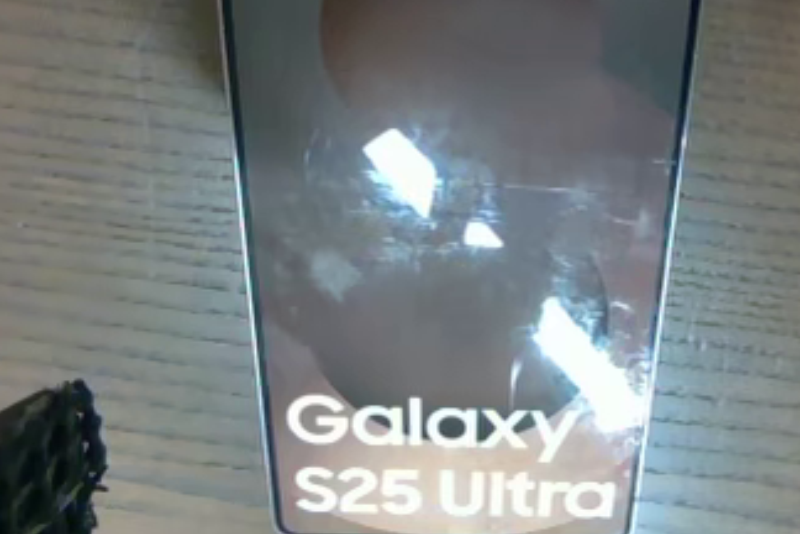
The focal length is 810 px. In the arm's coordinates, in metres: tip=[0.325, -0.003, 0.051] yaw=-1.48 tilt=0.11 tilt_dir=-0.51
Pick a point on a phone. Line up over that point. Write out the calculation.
Phone: pixel (455, 85)
Going straight down, the gripper lands at: (489, 248)
Error right in the picture ~ -0.005 m
Error up in the picture ~ 0.030 m
Picture right, in the arm's axes = (cos(yaw), sin(yaw)) = (cos(-1.48), sin(-1.48)) = (0.091, -0.996)
Picture up, in the arm's axes = (-sin(yaw), cos(yaw)) = (0.996, 0.091)
Move = error right * picture right + error up * picture up = -0.005 * (0.091, -0.996) + 0.030 * (0.996, 0.091) = (0.029, 0.008) m
Target = tip + move = (0.325, -0.003) + (0.029, 0.008) = (0.354, 0.005) m
Length of the move = sqrt(0.029**2 + 0.008**2) = 0.030 m
Already lined up (within 0.02 m)? 0.030 >= 0.02, so no
